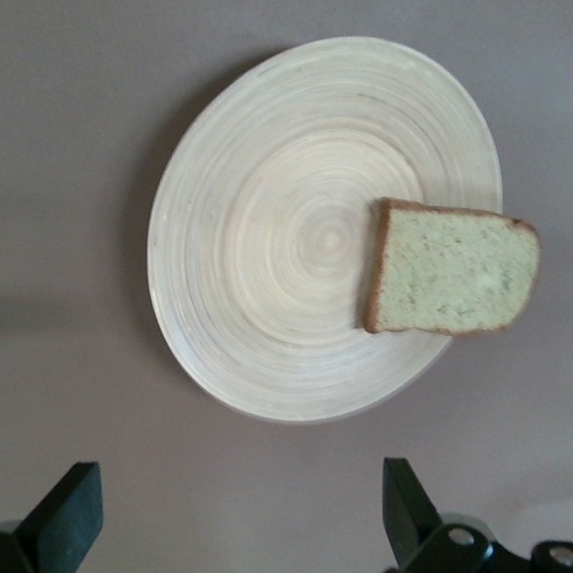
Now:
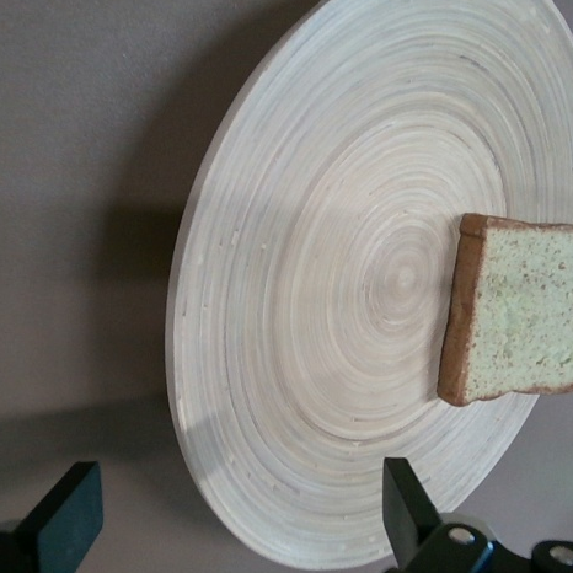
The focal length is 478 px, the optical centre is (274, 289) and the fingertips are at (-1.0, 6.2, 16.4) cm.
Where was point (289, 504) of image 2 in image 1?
[231, 369]
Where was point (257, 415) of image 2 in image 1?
[210, 310]
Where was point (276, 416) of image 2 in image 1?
[224, 314]
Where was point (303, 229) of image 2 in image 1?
[242, 203]
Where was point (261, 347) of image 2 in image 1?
[213, 271]
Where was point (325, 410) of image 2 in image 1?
[264, 318]
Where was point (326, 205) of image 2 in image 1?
[260, 189]
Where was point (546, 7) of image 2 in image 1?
[422, 60]
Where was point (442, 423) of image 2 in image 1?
[365, 345]
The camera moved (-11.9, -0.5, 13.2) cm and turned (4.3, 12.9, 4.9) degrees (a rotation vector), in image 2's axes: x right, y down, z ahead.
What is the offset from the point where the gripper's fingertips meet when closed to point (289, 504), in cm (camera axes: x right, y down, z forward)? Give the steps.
In image 1: (231, 369)
Lens distortion: small
With the camera's turn undone = (231, 369) rotated by (-4.3, -12.9, -4.9) degrees = (126, 420)
Shift in x = 126 − 289 = -163 px
Pixels from centre = 126 − 274 = -148 px
Depth = (focal length × move right − pixels from centre × move ahead) ÷ shift = (478 × (-11.9) − (-148) × 13.2) ÷ (-163) = (-5688.2 − (-1953.6)) ÷ (-163) = -3734.6 ÷ (-163) = 22.9 cm
Right of the camera = (x − centre x) × depth ÷ focal length = (289 − 274) × 22.9 ÷ 478 = 0.7 cm
Down from the camera = (y − centre y) × depth ÷ focal length = (504 − 289) × 22.9 ÷ 478 = 10.3 cm
From the fingertips = (right, down, depth) − fingertips = (0.7, 10.3, 22.9) − (-1.0, 6.2, 16.4) = (1.7, 4.1, 6.5) cm
Would the fingertips close on that exact spot? no
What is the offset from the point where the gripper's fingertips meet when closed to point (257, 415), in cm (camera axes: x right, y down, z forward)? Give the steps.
In image 1: (210, 310)
Lens distortion: small
With the camera's turn undone = (210, 310) rotated by (-4.3, -12.9, -4.9) degrees = (98, 359)
Shift in x = 98 − 257 = -159 px
Pixels from centre = 98 − 274 = -176 px
Depth = (focal length × move right − pixels from centre × move ahead) ÷ shift = (478 × (-11.9) − (-176) × 13.2) ÷ (-159) = (-5688.2 − (-2323.2)) ÷ (-159) = -3365 ÷ (-159) = 21.2 cm
Right of the camera = (x − centre x) × depth ÷ focal length = (257 − 274) × 21.2 ÷ 478 = -0.8 cm
Down from the camera = (y − centre y) × depth ÷ focal length = (415 − 289) × 21.2 ÷ 478 = 5.6 cm
From the fingertips = (right, down, depth) − fingertips = (-0.8, 5.6, 21.2) − (-1.0, 6.2, 16.4) = (0.2, -0.6, 4.8) cm
Would the fingertips close on that exact spot? no
